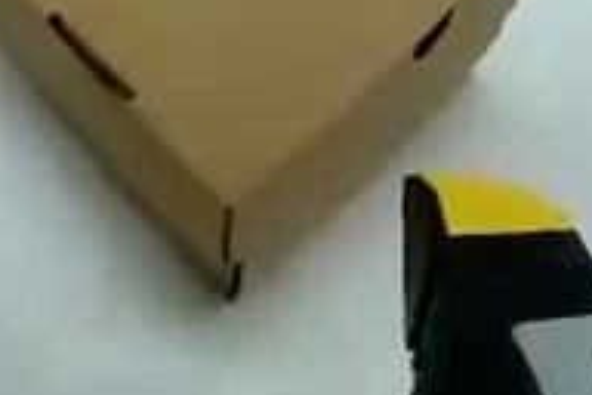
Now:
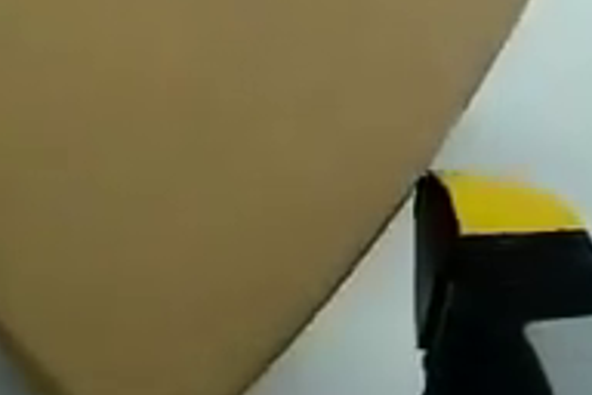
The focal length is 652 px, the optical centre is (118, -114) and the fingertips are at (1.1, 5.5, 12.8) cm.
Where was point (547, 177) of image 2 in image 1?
[545, 174]
